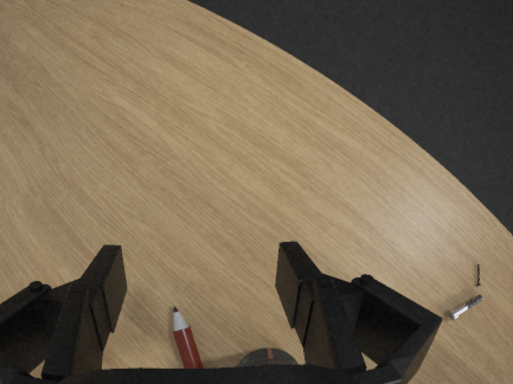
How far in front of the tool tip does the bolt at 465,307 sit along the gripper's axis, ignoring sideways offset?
2.9 inches forward.
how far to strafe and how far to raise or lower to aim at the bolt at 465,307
Slide 10.7 inches right and 4.8 inches down.
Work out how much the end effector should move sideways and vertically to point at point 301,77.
Move 4.7 inches right and 3.5 inches up to align with point 301,77.
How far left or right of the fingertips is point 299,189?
4.0 inches right, more or less.
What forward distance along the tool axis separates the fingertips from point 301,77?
Close to 10.0 inches.
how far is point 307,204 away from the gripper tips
Point 307,204 is 8.2 inches away.
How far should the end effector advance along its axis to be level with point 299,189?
It's 7.2 inches.
